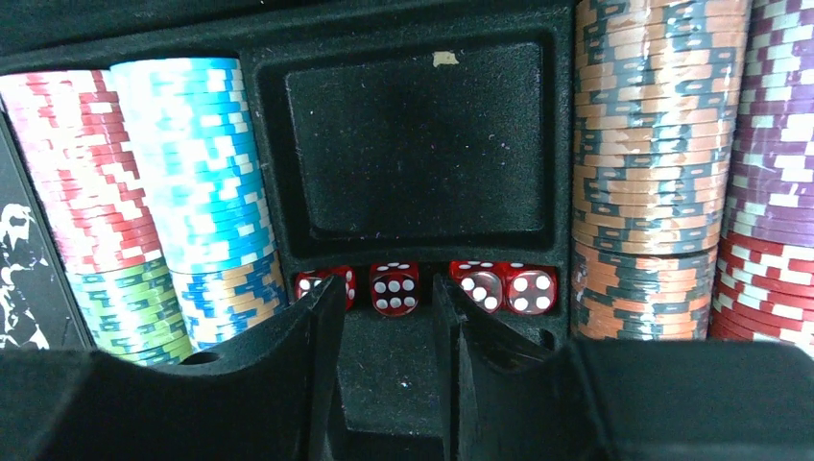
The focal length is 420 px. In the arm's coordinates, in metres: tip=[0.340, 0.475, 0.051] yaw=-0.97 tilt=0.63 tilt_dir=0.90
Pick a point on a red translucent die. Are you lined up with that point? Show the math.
Red translucent die: pixel (530, 280)
Spot straight below the gripper: (386, 282)
Gap right in the picture ~ 0.050 m
Gap up in the picture ~ 0.004 m
Picture right, in the arm's axes = (cos(yaw), sin(yaw)) = (cos(-0.97), sin(-0.97)) = (0.565, -0.825)
Picture up, in the arm's axes = (-sin(yaw), cos(yaw)) = (0.825, 0.565)
Move = gap right * picture right + gap up * picture up = 0.050 * (0.565, -0.825) + 0.004 * (0.825, 0.565) = (0.032, -0.039) m
Goal = tip + move = (0.340, 0.475) + (0.032, -0.039) = (0.372, 0.436) m
Distance to move = sqrt(0.032**2 + (-0.039)**2) = 0.050 m
Lined up (within 0.02 m)? 0.050 >= 0.02, so no
